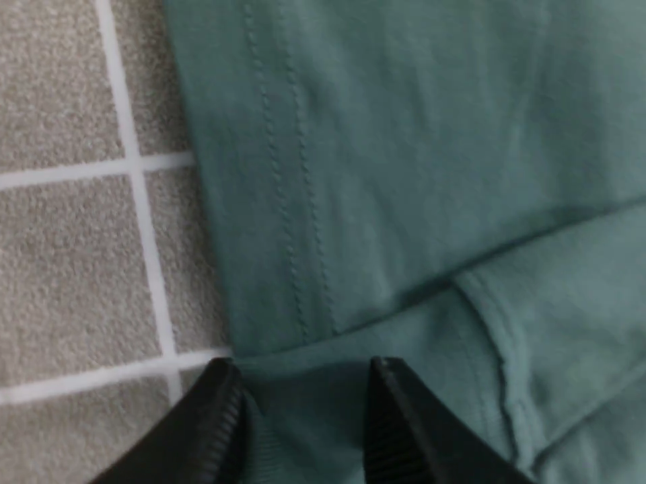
For this image, determine the depth of point <66, 131>.
~0.111 m
Determine whether point <428, 68> is located at a distance greater than 0.06 m from the camera.
yes
Please tell me the depth of point <9, 166> as seen from the camera.
~0.110 m
Is point <582, 430> less than 0.08 m away from where the picture was taken?
no
Say the depth of point <570, 197>.
~0.130 m
From the camera, how far is point <627, 441>?
~0.127 m
Tell me how far it is between point <66, 131> and point <428, 68>.
~0.071 m
How far would I have to move to get from point <570, 197> to point <509, 259> in a straight line?
~0.020 m
